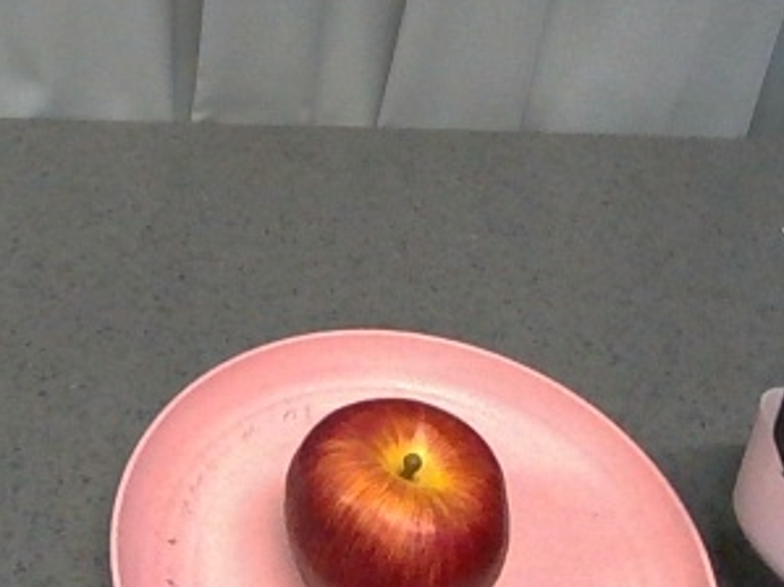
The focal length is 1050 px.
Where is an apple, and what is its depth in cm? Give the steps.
Position in the image: (397, 514)
Edges: (295, 552), (504, 483)
Size in the image = √((504 - 295)² + (552 - 483)²) = 220 px
Actual size ≈ 7.7 cm
Depth = focal length × actual size / size in the image = 1050 × 7.7 / 220 = 36.8 cm
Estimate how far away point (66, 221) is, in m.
0.599
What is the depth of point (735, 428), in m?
0.498
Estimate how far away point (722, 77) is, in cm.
71.0
